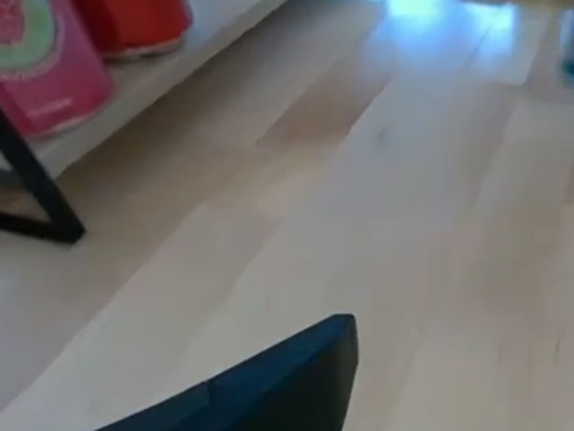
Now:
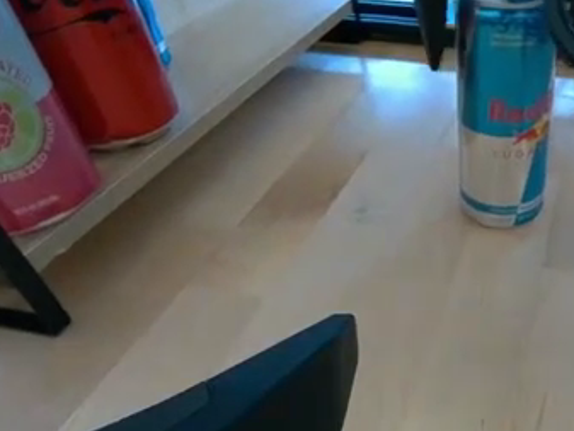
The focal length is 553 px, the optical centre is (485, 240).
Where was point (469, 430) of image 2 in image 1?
[485, 357]
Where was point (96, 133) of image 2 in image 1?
[109, 40]
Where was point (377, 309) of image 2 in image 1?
[392, 241]
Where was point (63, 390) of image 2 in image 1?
[80, 298]
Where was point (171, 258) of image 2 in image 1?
[185, 175]
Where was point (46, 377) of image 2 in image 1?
[62, 284]
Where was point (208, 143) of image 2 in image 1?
[223, 63]
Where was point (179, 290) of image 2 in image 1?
[194, 207]
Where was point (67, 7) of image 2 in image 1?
out of view
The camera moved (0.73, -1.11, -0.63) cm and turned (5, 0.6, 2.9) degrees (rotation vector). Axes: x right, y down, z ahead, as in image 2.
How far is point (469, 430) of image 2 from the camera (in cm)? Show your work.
Same point in image 1: (485, 357)
Lens distortion: small
Corrected for the turn = (485, 357) rotated by (-5, -0.6, -2.9) degrees = (486, 408)
Shift in y = 408 - 430 = -22 px
Pixels from centre = 408 - 240 = 168 px
Depth = (focal length * move down - pixels from centre * move ahead) / shift = (553 * (-1.11) - 168 * (-0.63)) / (-22) = (-613.83 - (-105.84)) / (-22) = -507.99 / (-22) = 23.1 cm
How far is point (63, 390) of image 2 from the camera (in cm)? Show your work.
Same point in image 1: (80, 298)
Lens distortion: too large to triangulate
Depth by eye ~ 24.5 cm
